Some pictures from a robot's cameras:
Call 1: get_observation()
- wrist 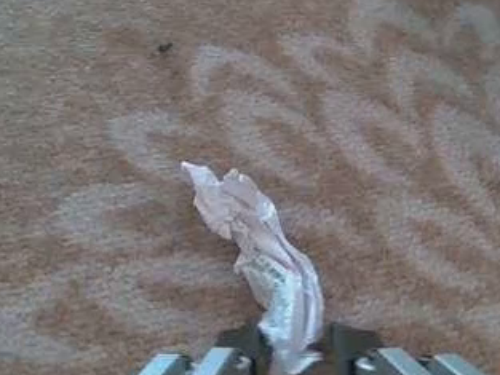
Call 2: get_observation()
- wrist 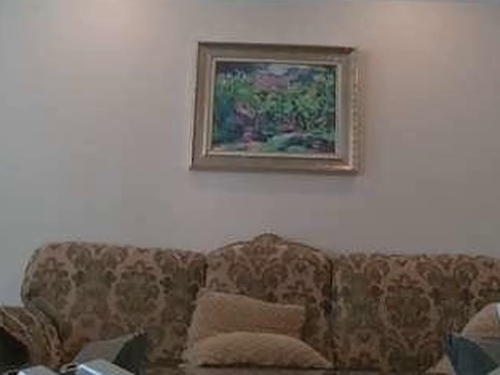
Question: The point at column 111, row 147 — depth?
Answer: About 3055 millimetres.

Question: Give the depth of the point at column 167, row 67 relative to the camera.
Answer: About 3153 millimetres.

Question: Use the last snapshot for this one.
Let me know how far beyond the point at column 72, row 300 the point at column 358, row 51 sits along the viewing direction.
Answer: About 609 millimetres.

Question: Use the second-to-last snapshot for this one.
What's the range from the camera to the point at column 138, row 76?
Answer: About 303 millimetres.

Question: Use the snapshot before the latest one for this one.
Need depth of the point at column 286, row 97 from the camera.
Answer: About 298 millimetres.

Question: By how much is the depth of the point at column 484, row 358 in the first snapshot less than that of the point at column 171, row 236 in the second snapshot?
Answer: 2721 millimetres.

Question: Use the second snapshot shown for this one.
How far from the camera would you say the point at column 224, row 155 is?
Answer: About 3034 millimetres.

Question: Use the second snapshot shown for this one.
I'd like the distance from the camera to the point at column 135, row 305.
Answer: About 2541 millimetres.

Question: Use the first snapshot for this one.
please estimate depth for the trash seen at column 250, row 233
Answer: About 234 millimetres.

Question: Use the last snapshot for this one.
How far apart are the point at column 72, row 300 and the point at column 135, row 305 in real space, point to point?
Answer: About 256 millimetres.

